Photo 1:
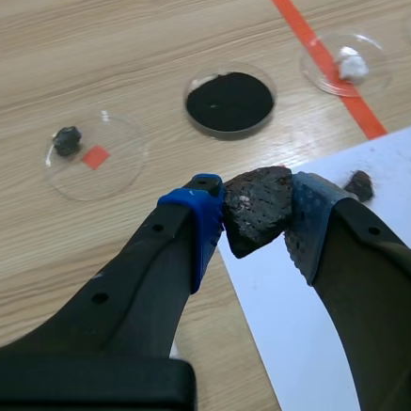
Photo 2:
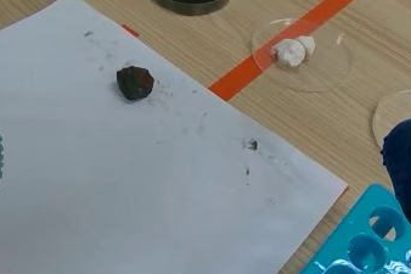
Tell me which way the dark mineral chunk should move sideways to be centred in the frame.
right
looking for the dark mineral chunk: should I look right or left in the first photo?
right
